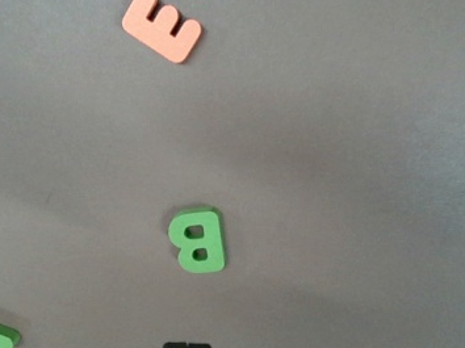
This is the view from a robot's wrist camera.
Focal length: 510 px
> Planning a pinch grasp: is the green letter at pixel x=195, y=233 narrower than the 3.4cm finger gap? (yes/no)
yes
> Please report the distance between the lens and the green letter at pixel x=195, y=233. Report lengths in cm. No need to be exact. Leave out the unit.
25
